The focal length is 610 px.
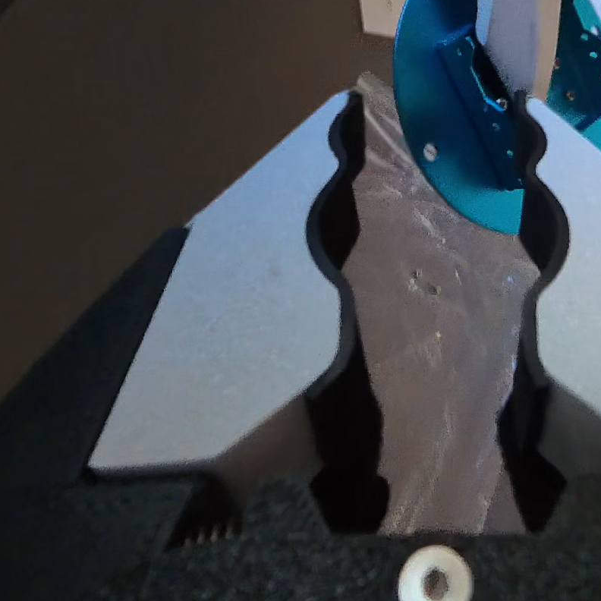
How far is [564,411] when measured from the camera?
6.8cm

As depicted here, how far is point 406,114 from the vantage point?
136 mm

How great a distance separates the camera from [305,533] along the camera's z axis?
0.208ft

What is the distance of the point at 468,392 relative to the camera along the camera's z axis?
1.144ft

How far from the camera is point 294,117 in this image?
33.6 cm

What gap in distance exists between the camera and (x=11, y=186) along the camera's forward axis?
285mm

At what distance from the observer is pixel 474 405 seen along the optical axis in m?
0.349

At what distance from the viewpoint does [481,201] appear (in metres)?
0.147

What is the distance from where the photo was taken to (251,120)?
1.070ft
